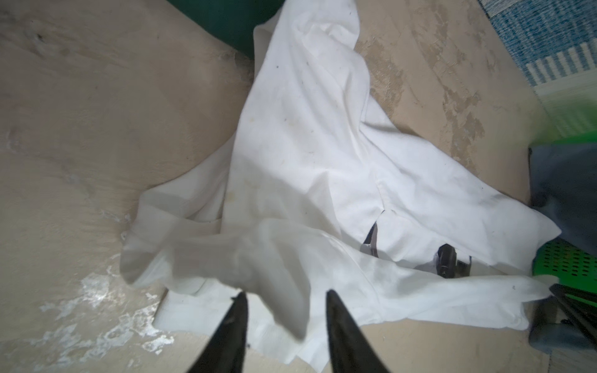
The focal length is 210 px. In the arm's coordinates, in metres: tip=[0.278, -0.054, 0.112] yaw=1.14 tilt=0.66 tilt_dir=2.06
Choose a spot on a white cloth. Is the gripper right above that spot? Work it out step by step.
White cloth: pixel (318, 171)
Where the gripper would land: (236, 246)
Gap right in the picture ≈ 0.066 m
Gap up in the picture ≈ 0.062 m
Picture right, in the arm's axes = (cos(yaw), sin(yaw)) = (cos(1.14), sin(1.14)) = (0.418, 0.909)
Picture up, in the arm's axes = (-sin(yaw), cos(yaw)) = (-0.909, 0.418)
Move = gap right × picture right + gap up × picture up = 0.066 × (0.418, 0.909) + 0.062 × (-0.909, 0.418) = (-0.029, 0.086) m
Goal = tip + move = (0.278, -0.054) + (-0.029, 0.086) = (0.249, 0.032) m
Length of the move = √((-0.029)² + 0.086²) = 0.091 m
Lined up (within 0.02 m)? 0.091 ≥ 0.02, so no
